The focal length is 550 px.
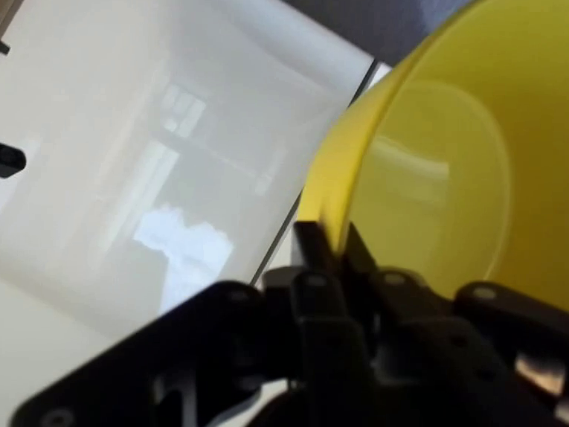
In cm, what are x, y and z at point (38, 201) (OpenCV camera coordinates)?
(-72.9, -3.6, 154.6)

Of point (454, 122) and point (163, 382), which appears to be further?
point (454, 122)

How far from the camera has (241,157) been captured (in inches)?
64.02

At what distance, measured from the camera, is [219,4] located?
157.0 cm

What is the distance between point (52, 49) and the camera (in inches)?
60.01

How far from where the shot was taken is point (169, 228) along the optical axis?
161.4 cm

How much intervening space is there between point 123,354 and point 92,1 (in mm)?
1660

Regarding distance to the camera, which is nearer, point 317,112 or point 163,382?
point 163,382

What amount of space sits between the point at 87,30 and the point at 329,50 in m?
0.716

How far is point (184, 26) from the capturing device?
1564 mm

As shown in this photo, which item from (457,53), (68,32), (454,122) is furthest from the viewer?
(68,32)

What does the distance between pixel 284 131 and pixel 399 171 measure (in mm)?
1419

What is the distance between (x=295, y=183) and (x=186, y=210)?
339 mm

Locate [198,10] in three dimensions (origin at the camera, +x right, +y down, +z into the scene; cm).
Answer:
(-25.3, -59.4, 156.5)

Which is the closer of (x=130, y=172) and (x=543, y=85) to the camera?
(x=543, y=85)

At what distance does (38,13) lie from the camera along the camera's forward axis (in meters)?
1.516

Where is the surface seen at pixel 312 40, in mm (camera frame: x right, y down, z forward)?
(80, -511, 1617)

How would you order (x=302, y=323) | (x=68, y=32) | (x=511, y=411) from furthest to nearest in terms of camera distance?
(x=68, y=32) → (x=302, y=323) → (x=511, y=411)

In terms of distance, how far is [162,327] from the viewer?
106 mm

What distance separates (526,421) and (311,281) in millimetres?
56

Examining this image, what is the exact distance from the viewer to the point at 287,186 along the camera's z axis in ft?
5.433

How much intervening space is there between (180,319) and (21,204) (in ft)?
5.308

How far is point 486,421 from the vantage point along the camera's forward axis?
0.265ft
